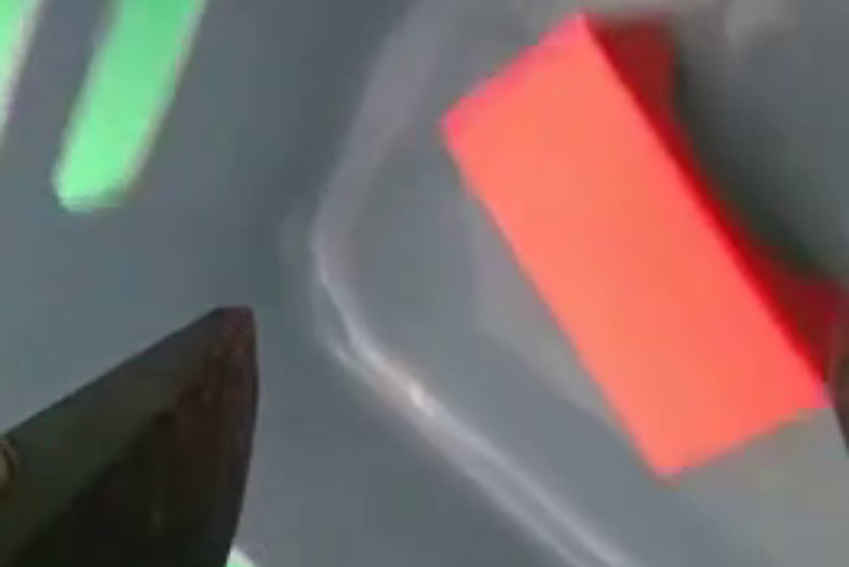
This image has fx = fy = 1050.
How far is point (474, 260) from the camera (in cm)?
20.0
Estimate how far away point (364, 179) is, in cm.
20.7
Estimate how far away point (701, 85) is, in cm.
17.1
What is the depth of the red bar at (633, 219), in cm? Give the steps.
Actual span ≈ 6.2 cm
Endpoints: (519, 55), (777, 428)
Span in the image = √((777 - 519)² + (428 - 55)²) = 454 px
Distance from the camera = focal length · actual span / span in the image = 1050 · 6.2 / 454 = 14.3 cm
